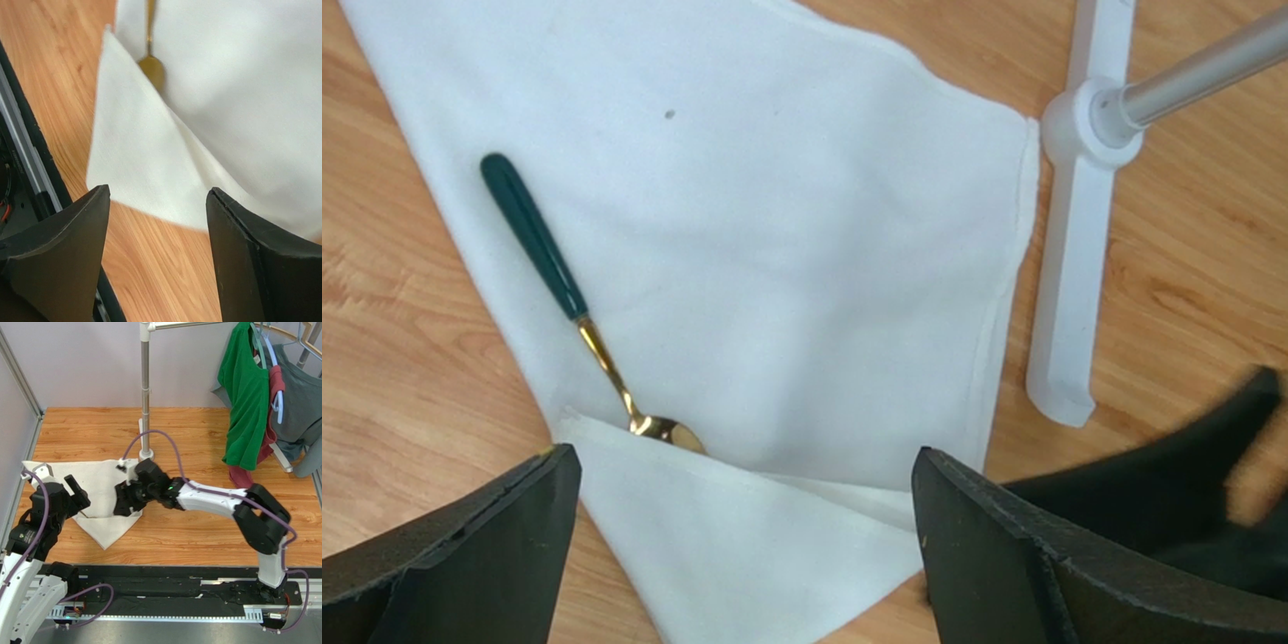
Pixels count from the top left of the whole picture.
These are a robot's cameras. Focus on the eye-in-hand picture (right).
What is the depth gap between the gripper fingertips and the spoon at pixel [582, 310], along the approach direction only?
14.3 centimetres
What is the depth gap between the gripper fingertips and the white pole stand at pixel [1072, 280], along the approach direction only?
21.4 centimetres
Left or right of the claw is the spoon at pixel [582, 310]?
left
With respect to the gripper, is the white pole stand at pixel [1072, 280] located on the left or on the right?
right
